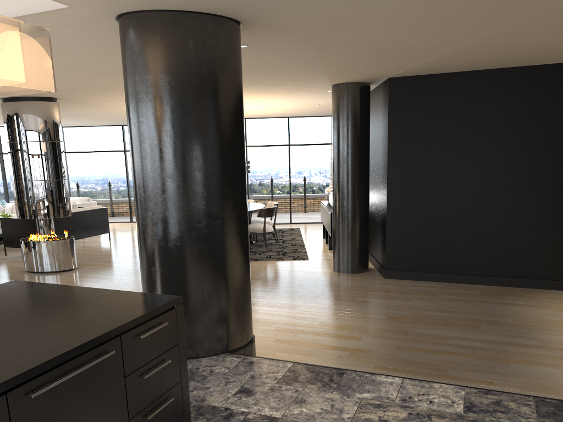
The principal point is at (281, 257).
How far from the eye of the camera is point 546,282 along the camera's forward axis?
20.2 ft

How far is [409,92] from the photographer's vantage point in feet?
20.8

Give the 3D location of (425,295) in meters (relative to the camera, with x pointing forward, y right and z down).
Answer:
(6.07, 1.81, 0.47)

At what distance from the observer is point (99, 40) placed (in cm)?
406

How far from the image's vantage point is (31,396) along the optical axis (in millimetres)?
1618

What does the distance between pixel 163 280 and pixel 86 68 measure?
297cm

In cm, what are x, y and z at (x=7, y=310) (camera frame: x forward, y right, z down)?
(229, -129, 25)

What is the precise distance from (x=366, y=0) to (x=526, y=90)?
358 cm

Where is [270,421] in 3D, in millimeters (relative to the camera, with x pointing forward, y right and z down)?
(2854, -66, 966)

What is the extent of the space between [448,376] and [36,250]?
664cm

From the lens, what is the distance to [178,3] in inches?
124

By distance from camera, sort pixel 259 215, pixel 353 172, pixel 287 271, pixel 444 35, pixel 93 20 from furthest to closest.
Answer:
1. pixel 259 215
2. pixel 287 271
3. pixel 353 172
4. pixel 444 35
5. pixel 93 20

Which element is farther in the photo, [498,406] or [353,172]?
[353,172]

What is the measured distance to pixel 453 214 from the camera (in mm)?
6440

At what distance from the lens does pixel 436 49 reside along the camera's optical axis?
4769 mm

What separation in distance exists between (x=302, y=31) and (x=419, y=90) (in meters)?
2.88

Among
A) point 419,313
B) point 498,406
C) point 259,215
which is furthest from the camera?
point 259,215

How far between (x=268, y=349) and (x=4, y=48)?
10.7 feet

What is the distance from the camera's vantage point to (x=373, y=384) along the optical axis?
3274 mm

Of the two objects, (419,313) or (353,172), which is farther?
(353,172)

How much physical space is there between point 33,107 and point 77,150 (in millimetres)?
6727

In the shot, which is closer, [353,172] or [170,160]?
[170,160]

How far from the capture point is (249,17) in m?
3.51
